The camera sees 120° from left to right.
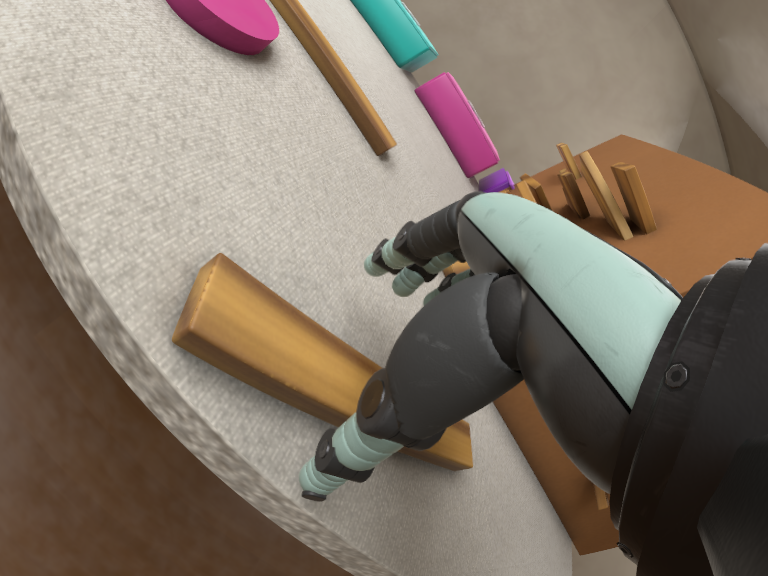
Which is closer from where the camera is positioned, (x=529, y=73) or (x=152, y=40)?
(x=152, y=40)

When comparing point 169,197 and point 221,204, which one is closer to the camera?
point 169,197

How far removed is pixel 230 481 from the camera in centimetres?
14.9

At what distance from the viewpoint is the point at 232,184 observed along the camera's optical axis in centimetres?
18.7

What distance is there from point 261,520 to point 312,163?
92.6 cm

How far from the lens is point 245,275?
149mm

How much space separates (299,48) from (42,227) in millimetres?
347

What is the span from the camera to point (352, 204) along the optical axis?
0.302 metres

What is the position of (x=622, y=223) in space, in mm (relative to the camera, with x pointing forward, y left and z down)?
(427, -329, -89)

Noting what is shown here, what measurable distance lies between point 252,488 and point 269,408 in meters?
0.041

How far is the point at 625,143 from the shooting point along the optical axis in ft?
2.371

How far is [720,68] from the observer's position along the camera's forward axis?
1.462 m

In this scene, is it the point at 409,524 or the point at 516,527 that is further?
the point at 516,527

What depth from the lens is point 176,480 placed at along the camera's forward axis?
2.193ft

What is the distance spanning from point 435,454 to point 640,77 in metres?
3.066

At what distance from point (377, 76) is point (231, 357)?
618 millimetres

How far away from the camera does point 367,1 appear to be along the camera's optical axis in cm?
75.3

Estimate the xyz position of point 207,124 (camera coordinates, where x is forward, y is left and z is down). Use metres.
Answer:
(0.184, 0.103, -0.096)

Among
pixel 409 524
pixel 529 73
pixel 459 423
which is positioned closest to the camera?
pixel 409 524

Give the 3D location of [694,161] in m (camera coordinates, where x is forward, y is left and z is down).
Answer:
(0.456, -0.547, -0.223)

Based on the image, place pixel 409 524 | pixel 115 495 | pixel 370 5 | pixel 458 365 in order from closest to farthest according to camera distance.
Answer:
pixel 458 365, pixel 409 524, pixel 115 495, pixel 370 5

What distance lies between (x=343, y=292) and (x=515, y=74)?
107.25 inches

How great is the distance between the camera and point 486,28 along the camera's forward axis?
6.972 ft
